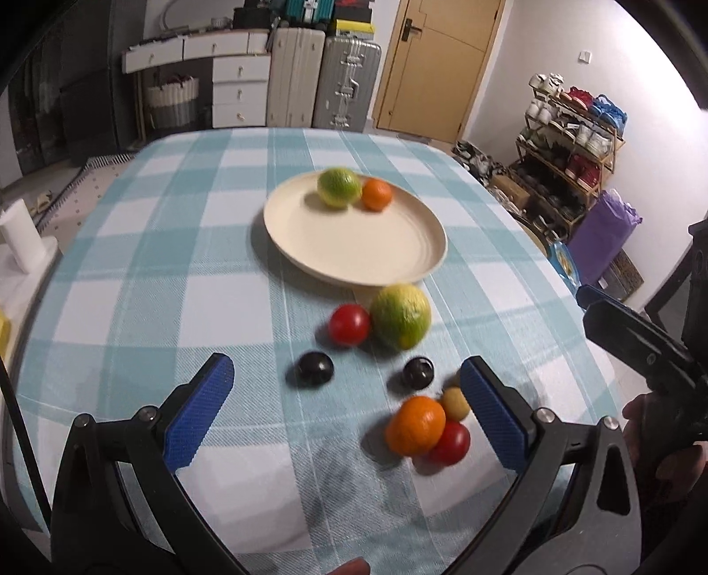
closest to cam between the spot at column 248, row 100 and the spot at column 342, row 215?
The spot at column 342, row 215 sits closer.
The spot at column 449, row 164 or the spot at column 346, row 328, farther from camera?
The spot at column 449, row 164, it's more distant.
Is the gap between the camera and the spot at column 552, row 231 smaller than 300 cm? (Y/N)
Y
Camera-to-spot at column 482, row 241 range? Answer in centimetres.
Close to 39.7 cm.
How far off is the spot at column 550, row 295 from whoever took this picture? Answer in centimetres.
Its depth is about 34.1 cm.
